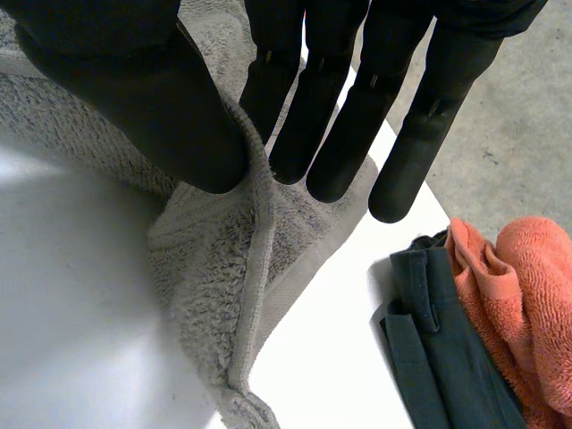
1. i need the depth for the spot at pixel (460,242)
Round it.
0.29m
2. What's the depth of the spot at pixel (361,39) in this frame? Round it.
0.62m
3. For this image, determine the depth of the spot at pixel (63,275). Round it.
0.13m
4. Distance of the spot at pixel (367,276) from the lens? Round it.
0.29m
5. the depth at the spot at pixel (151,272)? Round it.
0.15m
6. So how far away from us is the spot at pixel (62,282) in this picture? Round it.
0.13m
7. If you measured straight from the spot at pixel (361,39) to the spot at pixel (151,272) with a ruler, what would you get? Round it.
0.61m
